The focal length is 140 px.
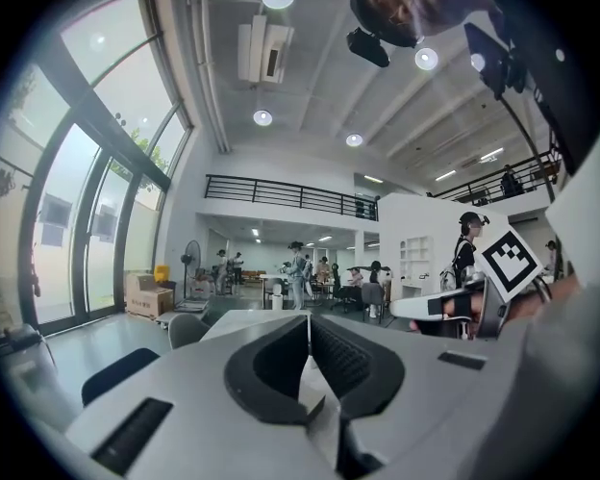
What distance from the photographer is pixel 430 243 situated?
2823 mm

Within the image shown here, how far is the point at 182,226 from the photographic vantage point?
302.1 centimetres

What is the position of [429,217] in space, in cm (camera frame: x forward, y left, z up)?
(292.6, -331.0, 57.6)

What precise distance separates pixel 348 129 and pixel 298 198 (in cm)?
334.4

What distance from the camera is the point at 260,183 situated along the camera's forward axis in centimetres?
429.2

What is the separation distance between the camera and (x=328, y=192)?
15.362 feet

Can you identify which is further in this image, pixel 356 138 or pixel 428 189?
pixel 428 189

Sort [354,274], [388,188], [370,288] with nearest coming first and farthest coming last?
1. [370,288]
2. [354,274]
3. [388,188]

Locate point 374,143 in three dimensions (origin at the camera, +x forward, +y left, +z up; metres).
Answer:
(4.887, -3.032, 3.978)

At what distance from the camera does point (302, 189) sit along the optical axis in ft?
14.891

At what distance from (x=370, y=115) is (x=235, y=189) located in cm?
515.3

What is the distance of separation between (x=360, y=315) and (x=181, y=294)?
398.2cm

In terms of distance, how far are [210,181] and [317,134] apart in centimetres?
419.5

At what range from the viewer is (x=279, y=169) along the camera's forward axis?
4.499m

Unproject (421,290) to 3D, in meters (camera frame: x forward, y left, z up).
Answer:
(2.653, -2.829, -1.196)

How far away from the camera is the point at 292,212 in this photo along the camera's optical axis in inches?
168.29

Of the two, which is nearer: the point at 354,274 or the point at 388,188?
the point at 354,274

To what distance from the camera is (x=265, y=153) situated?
4.490 metres

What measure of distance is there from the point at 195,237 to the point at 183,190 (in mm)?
1420

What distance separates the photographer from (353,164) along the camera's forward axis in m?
5.046

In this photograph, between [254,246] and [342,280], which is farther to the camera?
[254,246]

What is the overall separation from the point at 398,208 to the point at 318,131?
396.1cm

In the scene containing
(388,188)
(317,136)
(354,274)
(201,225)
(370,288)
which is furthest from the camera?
(388,188)
